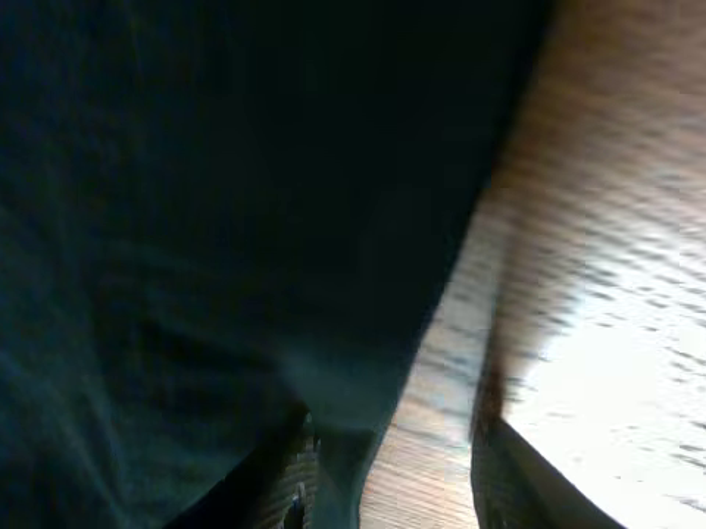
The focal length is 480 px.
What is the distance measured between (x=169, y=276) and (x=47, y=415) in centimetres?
7.0

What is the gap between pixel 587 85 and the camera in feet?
0.196

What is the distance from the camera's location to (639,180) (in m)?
0.064

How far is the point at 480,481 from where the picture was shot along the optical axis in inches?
3.43

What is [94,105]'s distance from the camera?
81mm

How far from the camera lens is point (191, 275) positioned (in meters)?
0.093

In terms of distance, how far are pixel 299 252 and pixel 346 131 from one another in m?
0.023

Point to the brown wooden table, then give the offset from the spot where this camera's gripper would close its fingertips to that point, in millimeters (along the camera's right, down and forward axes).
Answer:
[662, 221], offset (38, -41, -28)

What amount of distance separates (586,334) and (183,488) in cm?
11.3

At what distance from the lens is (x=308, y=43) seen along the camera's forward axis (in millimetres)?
66

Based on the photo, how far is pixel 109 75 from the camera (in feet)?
0.254

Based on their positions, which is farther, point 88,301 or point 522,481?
point 88,301

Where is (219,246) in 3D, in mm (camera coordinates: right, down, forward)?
(-24, -3, 88)

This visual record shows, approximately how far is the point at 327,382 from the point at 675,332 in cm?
6.5

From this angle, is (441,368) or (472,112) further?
(441,368)

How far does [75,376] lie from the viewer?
4.74 inches

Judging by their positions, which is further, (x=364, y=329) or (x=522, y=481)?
(x=364, y=329)

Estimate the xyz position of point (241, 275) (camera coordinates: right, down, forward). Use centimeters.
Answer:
(-2.0, 0.2, 9.0)
